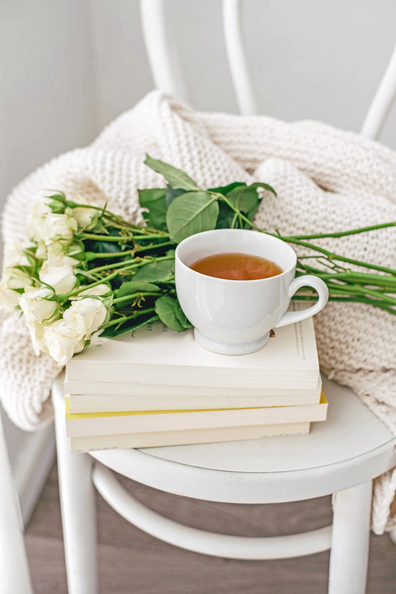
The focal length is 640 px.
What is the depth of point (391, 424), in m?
0.55
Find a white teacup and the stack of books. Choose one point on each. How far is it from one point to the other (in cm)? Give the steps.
White teacup: at (240, 298), depth ~ 46.3 cm
Stack of books: at (191, 389), depth ~ 49.4 cm
Gap in the image plane ~ 7.8 cm
Depth gap = 49.4 - 46.3 = 3.1 cm
Straight-line distance = sqrt(gap in the image plane**2 + depth gap**2) = sqrt(7.8**2 + 3.1**2) = 8.4 cm
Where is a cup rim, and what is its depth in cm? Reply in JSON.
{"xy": [238, 231], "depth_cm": 52.5}
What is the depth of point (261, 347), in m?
0.51
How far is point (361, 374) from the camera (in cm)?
59.8
